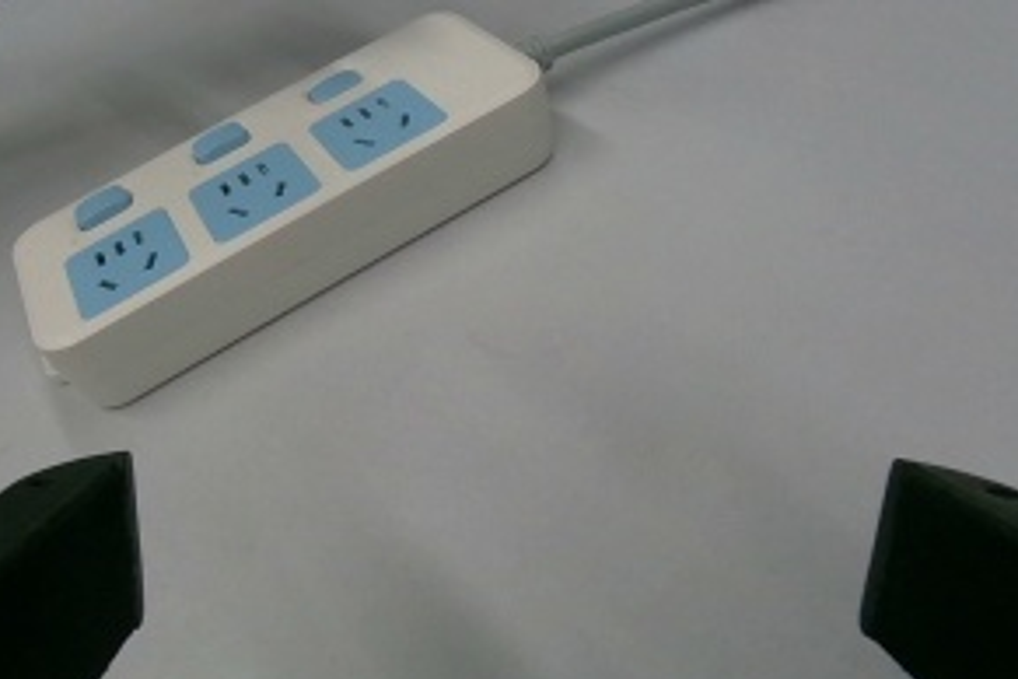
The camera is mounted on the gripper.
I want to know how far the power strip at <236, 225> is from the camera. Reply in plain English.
The power strip at <236, 225> appears at a camera distance of 21.3cm.
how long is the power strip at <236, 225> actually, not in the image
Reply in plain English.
In the real world, the longest dimension of the power strip at <236, 225> is about 16.3cm.
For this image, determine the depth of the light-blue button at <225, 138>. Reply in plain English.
In this image, the depth of the light-blue button at <225, 138> is roughly 23.8cm.
